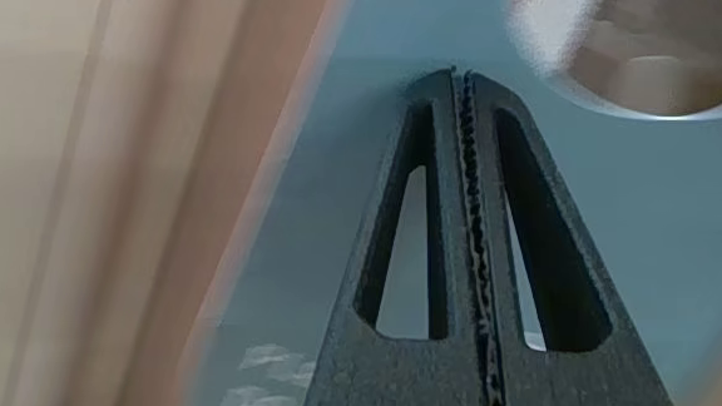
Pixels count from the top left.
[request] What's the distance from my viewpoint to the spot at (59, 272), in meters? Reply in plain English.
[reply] The spot at (59, 272) lies at roughly 0.542 m from the camera.
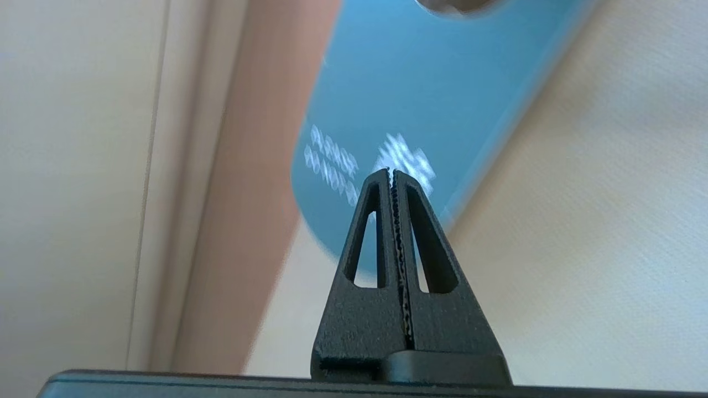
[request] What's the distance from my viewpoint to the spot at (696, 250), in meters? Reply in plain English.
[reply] The spot at (696, 250) lies at roughly 0.108 m from the camera.
